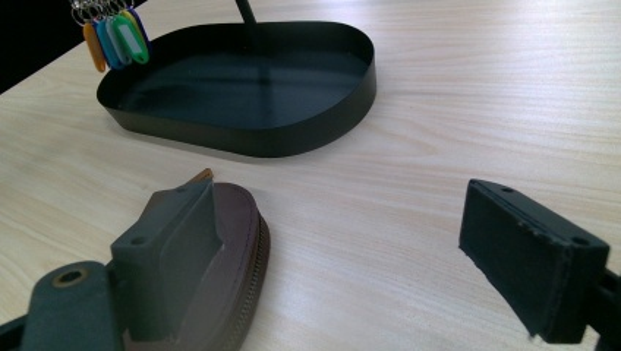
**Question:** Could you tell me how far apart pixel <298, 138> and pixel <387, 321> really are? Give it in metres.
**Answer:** 0.13 metres.

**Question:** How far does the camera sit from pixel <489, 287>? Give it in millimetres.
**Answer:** 151 millimetres.

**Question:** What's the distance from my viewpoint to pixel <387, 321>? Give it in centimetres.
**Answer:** 15 centimetres.

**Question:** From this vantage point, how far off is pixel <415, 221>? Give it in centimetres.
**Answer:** 18 centimetres.

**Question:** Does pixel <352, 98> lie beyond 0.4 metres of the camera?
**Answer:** Nope.

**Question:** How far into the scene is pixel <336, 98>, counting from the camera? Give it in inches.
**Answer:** 11 inches.

